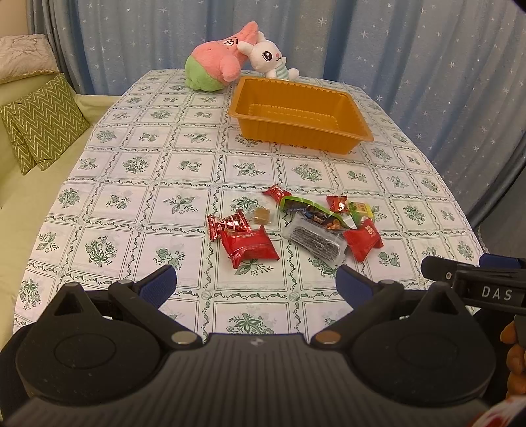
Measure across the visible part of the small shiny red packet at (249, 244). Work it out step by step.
True size ≈ 5.3 cm
Endpoints: (226, 250), (269, 240)
Apparent size = √((269 - 226)² + (250 - 240)²) = 44 px
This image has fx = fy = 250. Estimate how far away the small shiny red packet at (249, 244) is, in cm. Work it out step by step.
Depth = focal length · true size / apparent size = 250 · 5.3 / 44 = 30.1 cm
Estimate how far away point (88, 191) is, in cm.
33.2
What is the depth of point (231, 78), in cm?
51.3
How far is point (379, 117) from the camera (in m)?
0.62
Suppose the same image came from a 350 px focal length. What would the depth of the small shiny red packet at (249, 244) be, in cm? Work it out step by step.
Depth = focal length · true size / apparent size = 350 · 5.3 / 44 = 42.2 cm
